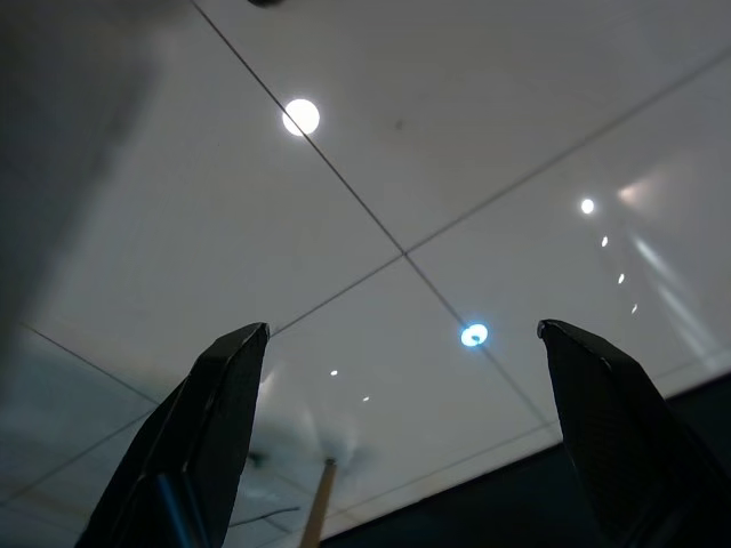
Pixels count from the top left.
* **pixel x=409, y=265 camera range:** 0.804 m
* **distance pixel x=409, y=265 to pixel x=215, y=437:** 0.733 m
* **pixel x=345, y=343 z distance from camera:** 0.879 m
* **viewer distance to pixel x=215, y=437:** 0.079 m
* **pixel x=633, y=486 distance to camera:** 0.075 m
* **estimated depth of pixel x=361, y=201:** 0.750 m
